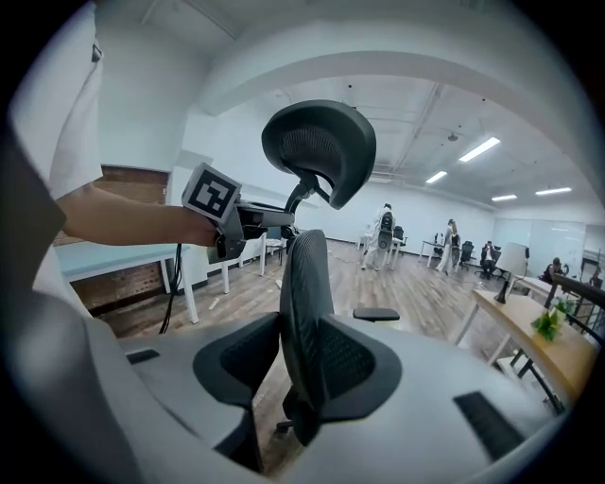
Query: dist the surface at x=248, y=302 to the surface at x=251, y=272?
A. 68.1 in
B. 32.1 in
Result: B
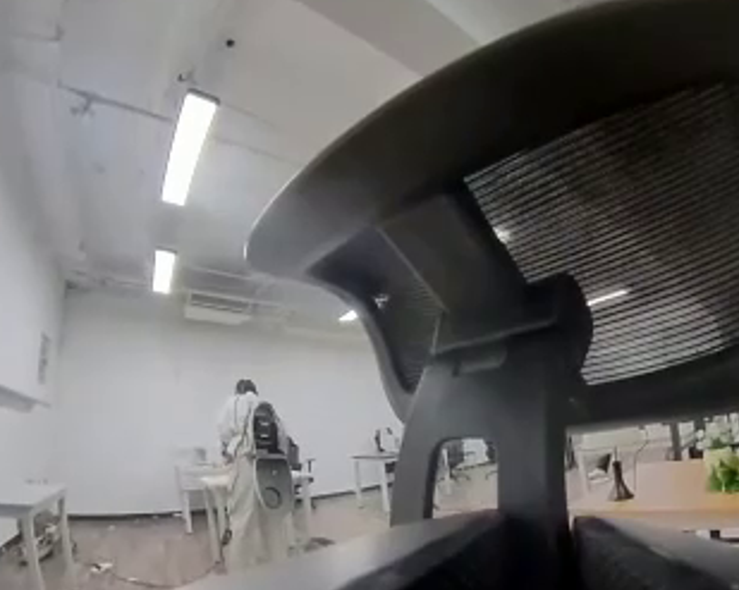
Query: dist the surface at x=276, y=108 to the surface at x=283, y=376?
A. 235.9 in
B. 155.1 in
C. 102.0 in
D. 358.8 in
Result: B
